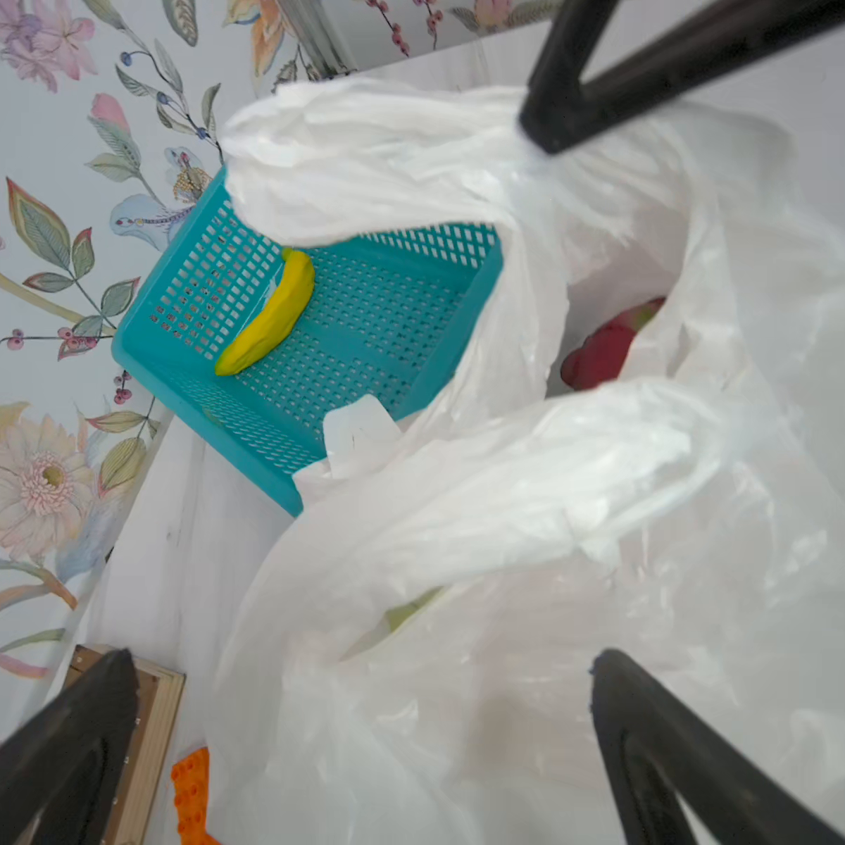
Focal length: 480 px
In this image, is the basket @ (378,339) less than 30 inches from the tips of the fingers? Yes
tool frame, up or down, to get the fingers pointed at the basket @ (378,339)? Down
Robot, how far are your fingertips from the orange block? Roughly 14.4 inches
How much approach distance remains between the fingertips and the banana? Roughly 16.1 inches
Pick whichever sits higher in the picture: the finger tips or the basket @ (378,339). The basket @ (378,339)
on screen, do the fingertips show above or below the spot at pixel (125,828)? Above
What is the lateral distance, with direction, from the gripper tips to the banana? 3.8 inches left
